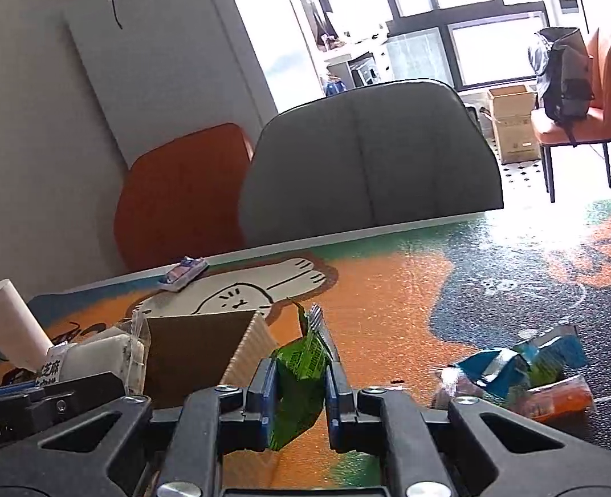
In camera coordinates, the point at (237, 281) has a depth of 57.8 centimetres.
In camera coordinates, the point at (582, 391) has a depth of 22.9 centimetres.
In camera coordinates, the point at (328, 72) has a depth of 165.6 centimetres.
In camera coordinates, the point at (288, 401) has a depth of 12.5 centimetres.
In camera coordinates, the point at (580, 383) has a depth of 23.3 centimetres.
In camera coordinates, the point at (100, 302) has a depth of 68.0 centimetres.
